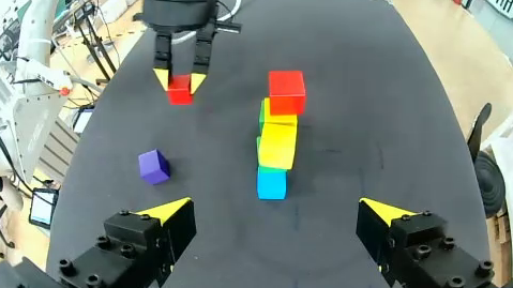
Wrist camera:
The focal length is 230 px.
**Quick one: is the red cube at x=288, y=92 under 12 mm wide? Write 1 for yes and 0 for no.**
0

